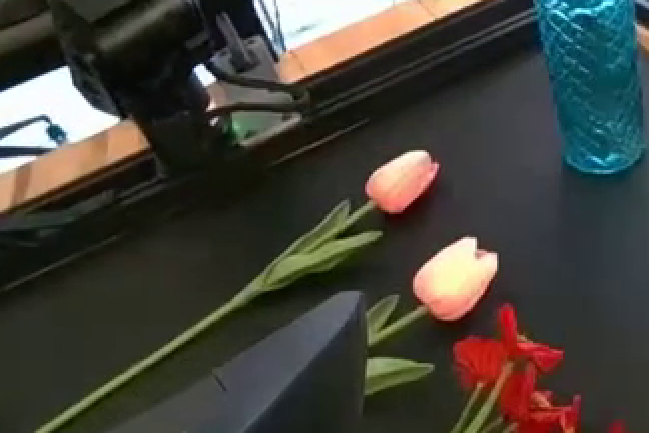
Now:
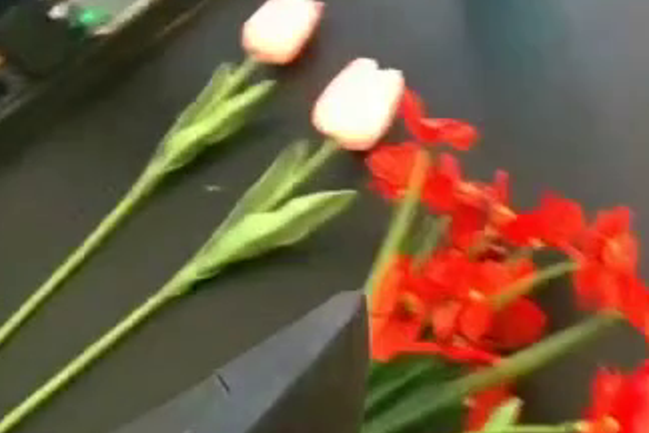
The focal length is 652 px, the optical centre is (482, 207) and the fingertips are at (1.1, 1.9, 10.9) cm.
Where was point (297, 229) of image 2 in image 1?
[372, 386]
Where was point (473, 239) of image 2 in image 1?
out of view
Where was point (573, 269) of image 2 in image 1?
out of view
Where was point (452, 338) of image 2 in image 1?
out of view
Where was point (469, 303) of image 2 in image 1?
out of view
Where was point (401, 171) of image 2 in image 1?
[483, 365]
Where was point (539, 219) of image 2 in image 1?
out of view
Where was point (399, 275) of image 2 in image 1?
out of view
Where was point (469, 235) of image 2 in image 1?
out of view
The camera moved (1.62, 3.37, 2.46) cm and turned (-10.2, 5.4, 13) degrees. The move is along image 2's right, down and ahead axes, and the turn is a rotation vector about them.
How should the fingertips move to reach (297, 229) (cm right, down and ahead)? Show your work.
In image 1: (372, 386)
Lens distortion: small
With the camera's turn undone = (372, 386) rotated by (10.2, -5.4, -13) degrees = (343, 295)
Parallax in y = 295 - 229 = 66 px
Pixels from centre = 295 - 207 = 88 px
Depth = (focal length · move down - pixels from centre · move ahead) / parallax = (652 · 3.37 - 88 · 2.46) / 66 = (2197.24 - 216.48) / 66 = 1980.76 / 66 = 30.0 cm
Right of the camera = (x - centre x) · depth / focal length = (297 - 482) · 30.0 / 652 = -8.5 cm
Down from the camera = (y - centre y) · depth / focal length = (229 - 207) · 30.0 / 652 = 1.0 cm
Offset = (right, down, depth) - fingertips = (-8.5, 1.0, 30.0) - (1.1, 1.9, 10.9) = (-9.6, -0.9, 19.1) cm
Would the fingertips close on that exact spot? no
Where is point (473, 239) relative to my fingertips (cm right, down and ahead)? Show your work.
In image 1: out of view, so can't triangulate
Depth by eye ≈ 24.2 cm
Right of the camera = (x - centre x) · depth / focal length = (473 - 482) · 24.2 / 652 = -0.3 cm
Down from the camera = (y - centre y) · depth / focal length = (239 - 207) · 24.2 / 652 = 1.2 cm
Offset = (right, down, depth) - fingertips = (-0.3, 1.2, 24.2) - (1.1, 1.9, 10.9) = (-1.4, -0.7, 13.3) cm
Would the fingertips close on that exact spot? no
